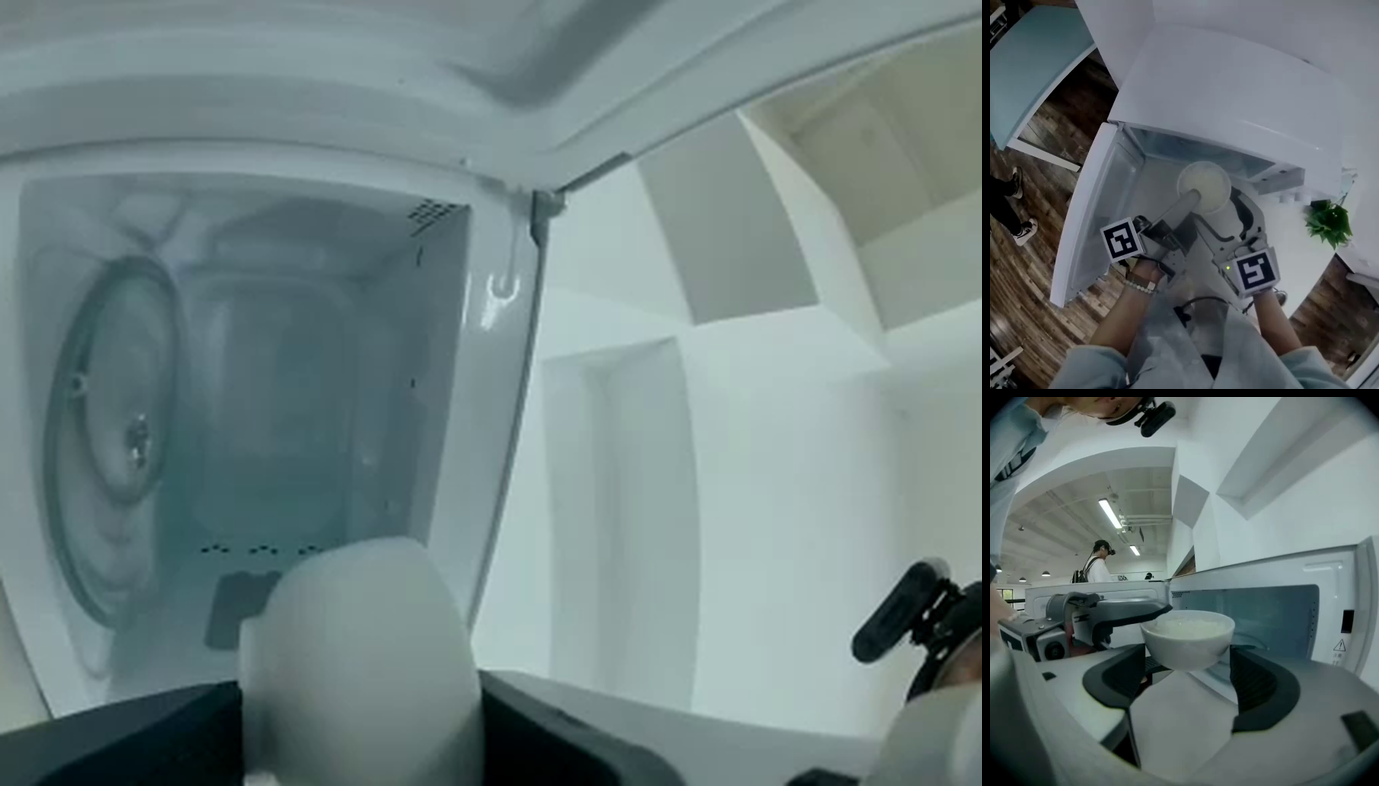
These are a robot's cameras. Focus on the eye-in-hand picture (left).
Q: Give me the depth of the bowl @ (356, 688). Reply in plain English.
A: It's 7.2 centimeters away.
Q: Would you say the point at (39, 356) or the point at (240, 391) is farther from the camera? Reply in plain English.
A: I'd go with the point at (240, 391).
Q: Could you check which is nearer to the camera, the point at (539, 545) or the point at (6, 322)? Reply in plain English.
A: The nearer one is the point at (6, 322).
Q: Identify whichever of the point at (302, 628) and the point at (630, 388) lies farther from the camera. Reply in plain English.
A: I'd go with the point at (630, 388).
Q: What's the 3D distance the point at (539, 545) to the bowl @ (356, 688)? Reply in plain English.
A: Straight line: 57.3 centimeters.
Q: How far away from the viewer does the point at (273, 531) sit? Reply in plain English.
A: Somewhere near 35.9 centimeters.
